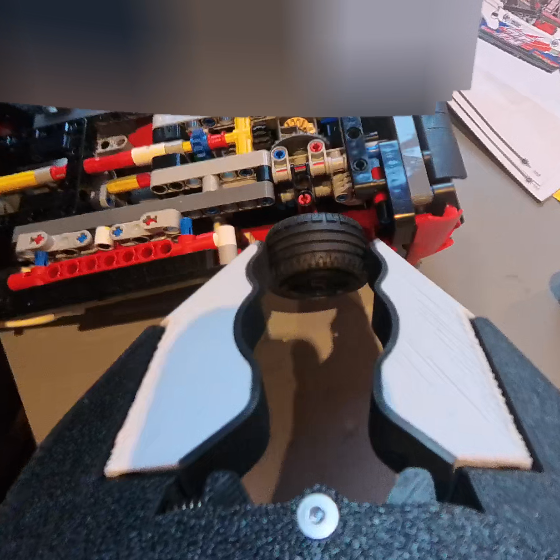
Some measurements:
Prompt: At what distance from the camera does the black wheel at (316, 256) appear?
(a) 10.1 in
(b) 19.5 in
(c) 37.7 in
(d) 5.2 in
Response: d

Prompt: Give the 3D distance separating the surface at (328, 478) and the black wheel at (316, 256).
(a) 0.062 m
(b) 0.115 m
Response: b

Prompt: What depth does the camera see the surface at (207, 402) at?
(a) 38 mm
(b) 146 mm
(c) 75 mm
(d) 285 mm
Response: c

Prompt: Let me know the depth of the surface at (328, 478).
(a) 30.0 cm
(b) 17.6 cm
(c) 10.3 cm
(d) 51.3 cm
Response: b

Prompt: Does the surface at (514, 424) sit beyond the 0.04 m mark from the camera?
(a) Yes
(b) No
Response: a

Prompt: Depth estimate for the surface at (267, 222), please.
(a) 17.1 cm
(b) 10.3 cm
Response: a

